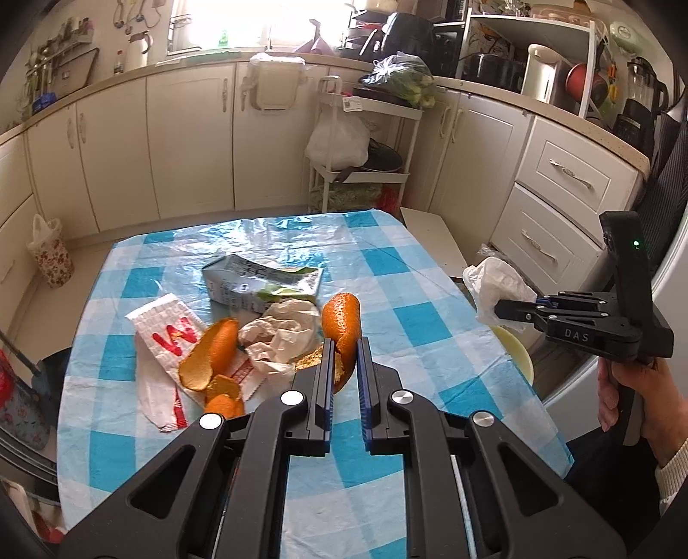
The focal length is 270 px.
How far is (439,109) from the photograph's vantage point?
809mm

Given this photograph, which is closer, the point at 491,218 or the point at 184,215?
the point at 491,218

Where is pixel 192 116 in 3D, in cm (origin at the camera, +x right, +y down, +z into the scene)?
(-57.6, -62.9, 75.8)

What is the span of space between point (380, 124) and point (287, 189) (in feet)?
1.669

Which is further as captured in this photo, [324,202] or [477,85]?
[324,202]

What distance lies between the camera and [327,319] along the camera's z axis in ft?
0.430

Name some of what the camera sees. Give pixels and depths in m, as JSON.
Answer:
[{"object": "milk carton", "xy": [262, 286], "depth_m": 0.251}, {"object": "desk", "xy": [413, 309], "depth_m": 0.306}]

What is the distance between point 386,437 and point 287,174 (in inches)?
45.06

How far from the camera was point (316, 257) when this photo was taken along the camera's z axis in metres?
0.355

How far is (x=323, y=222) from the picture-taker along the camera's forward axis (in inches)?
16.43

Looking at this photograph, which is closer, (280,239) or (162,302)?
(162,302)

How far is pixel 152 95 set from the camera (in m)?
0.621

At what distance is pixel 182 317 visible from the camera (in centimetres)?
24.0

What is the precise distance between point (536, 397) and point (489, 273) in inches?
6.55

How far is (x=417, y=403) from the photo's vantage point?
7.0 centimetres

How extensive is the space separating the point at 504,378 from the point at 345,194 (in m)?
0.880

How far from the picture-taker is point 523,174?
578mm

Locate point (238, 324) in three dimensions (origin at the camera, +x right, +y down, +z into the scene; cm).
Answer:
(-10.4, 4.5, 24.9)
